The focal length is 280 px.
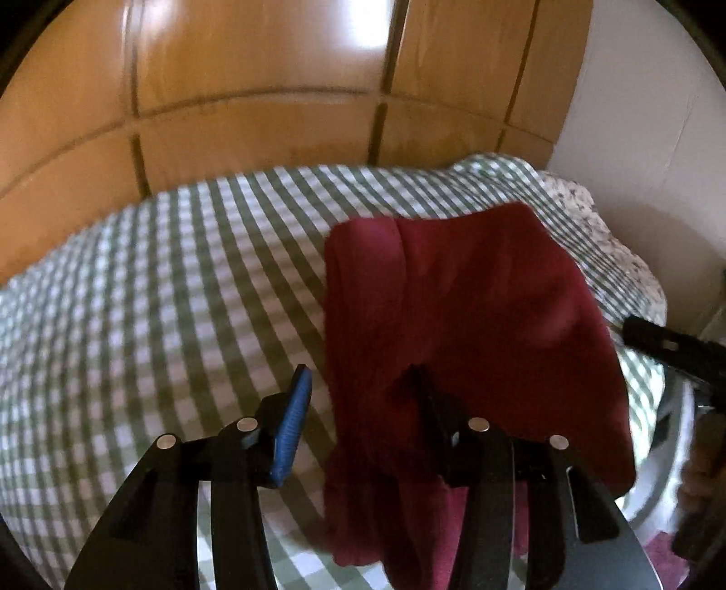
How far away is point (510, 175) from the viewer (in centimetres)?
53.1

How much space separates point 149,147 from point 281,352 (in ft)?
1.229

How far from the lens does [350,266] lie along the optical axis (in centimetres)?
16.0

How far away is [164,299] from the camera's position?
200mm

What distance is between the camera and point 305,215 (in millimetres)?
310

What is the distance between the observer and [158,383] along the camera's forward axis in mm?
153

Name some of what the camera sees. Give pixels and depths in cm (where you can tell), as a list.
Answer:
- dark red cloth (477, 318): 14.7 cm
- speckled cover (604, 241)

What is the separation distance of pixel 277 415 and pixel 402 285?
10.1cm

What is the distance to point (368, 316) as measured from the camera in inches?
5.65

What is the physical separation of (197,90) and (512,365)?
18.56 inches

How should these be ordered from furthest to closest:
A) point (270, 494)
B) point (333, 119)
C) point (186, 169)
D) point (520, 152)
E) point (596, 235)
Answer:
point (520, 152), point (596, 235), point (333, 119), point (186, 169), point (270, 494)

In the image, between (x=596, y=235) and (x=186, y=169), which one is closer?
(x=186, y=169)

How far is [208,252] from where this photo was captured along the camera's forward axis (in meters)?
0.247

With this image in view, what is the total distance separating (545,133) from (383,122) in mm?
706

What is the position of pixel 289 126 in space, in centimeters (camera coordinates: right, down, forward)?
(-11.8, -28.7, 38.2)

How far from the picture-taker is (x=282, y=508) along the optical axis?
0.387ft

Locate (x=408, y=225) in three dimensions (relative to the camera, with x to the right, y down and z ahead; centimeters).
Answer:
(3.2, -5.4, 18.8)

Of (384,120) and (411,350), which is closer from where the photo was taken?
(411,350)
